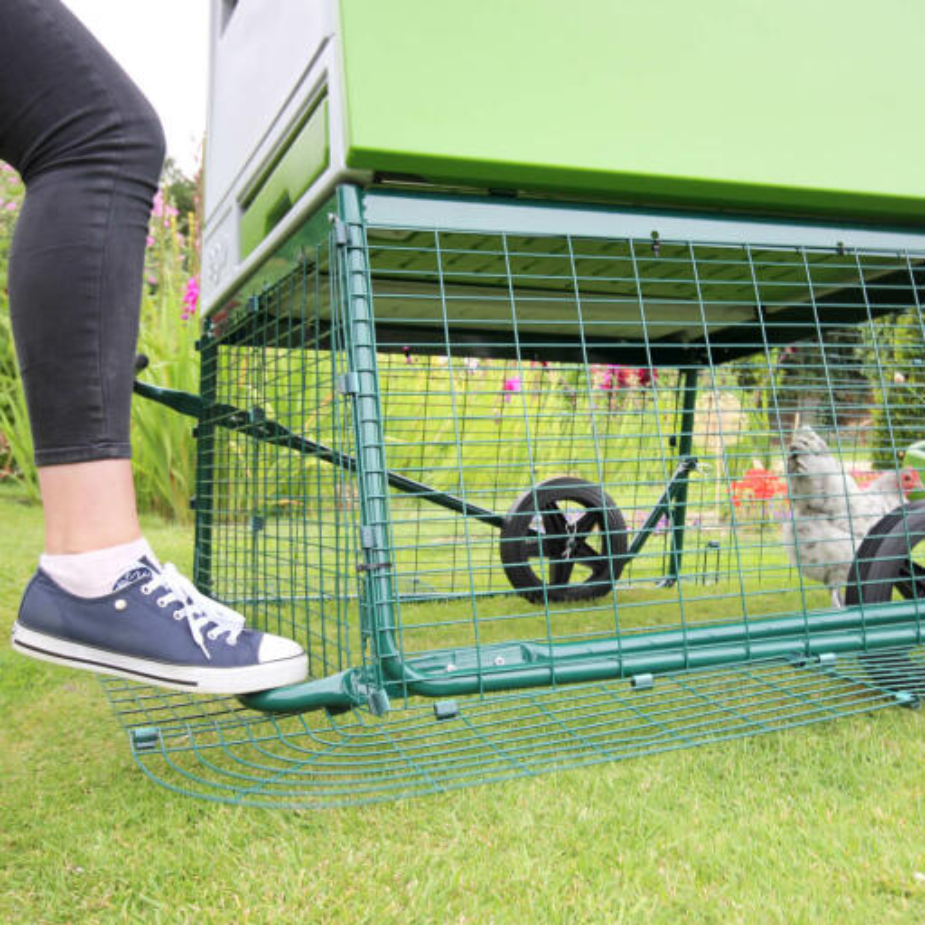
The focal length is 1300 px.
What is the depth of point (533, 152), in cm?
141.7
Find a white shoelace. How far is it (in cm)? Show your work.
Pixel: (194, 607)
Opposite edges: (152, 575), (237, 640)
Size in pixels = sqrt((237 - 152)^2 + (640 - 575)^2) = 107 px
Real size ≈ 10.2 cm
Depth = focal length * real size / size in pixels = 1300 * 10.2 / 107 = 123.9 cm
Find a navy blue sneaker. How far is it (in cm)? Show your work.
Pixel: (154, 635)
Opposite edges: (20, 609), (306, 663)
Size in pixels = sqrt((306 - 20)^2 + (663 - 609)^2) = 291 px
Real size ≈ 26.9 cm
Depth = focal length * real size / size in pixels = 1300 * 26.9 / 291 = 120.2 cm
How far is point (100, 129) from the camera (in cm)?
116.7
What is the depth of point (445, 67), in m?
1.385
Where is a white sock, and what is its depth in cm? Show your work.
Pixel: (94, 568)
Opposite edges: (51, 577), (154, 555)
Size in pixels = sqrt((154 - 51)^2 + (577 - 555)^2) = 105 px
Real size ≈ 9.6 cm
Depth = focal length * real size / size in pixels = 1300 * 9.6 / 105 = 118.9 cm
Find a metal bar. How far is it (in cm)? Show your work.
Pixel: (367, 436)
Opposite edges: (349, 186), (385, 707)
Size in pixels = sqrt((385 - 349)^2 + (707 - 186)^2) = 522 px
Real size ≈ 52.1 cm
Depth = focal length * real size / size in pixels = 1300 * 52.1 / 522 = 129.8 cm
